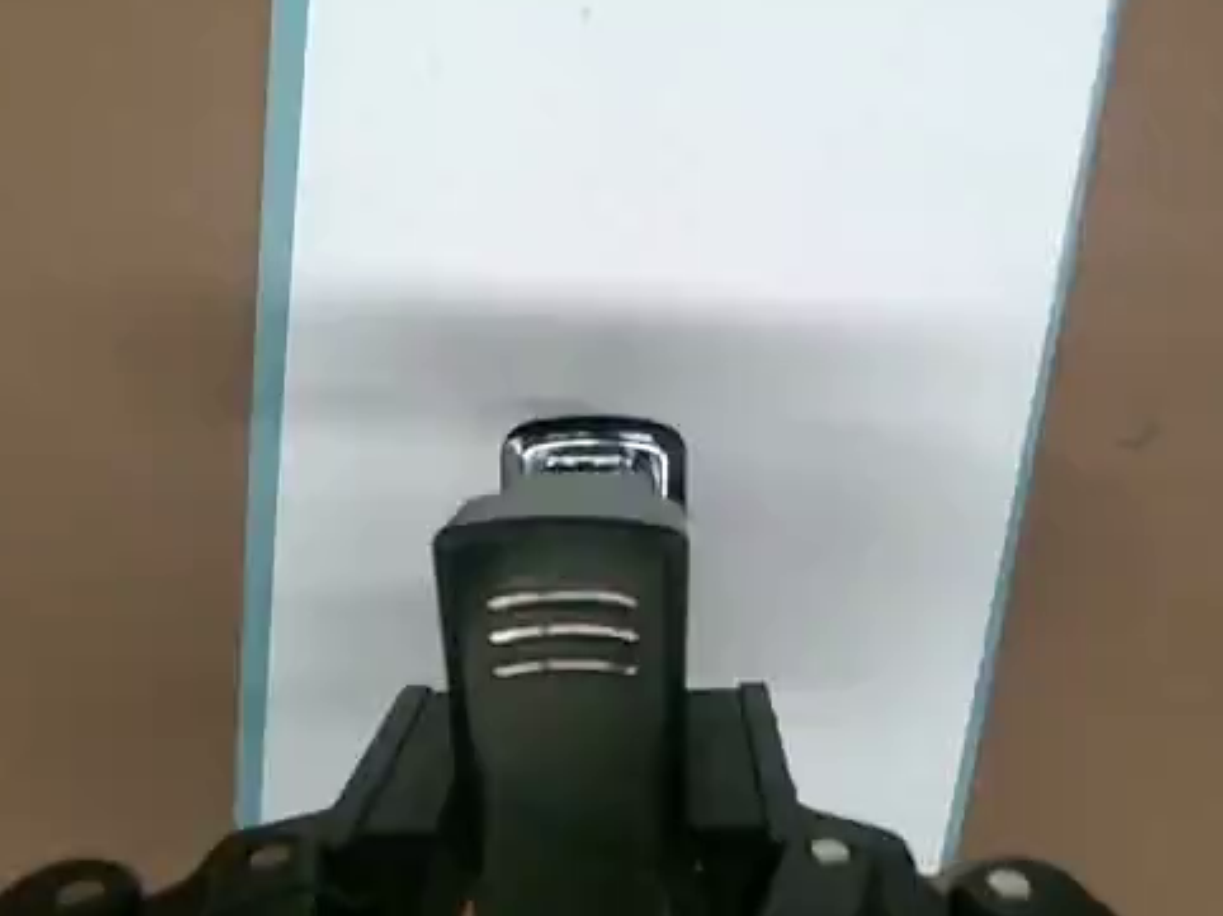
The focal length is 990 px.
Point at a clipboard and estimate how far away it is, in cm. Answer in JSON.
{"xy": [693, 148], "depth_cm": 26.2}
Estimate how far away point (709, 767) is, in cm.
12.1
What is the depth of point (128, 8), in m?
0.25
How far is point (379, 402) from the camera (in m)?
0.27
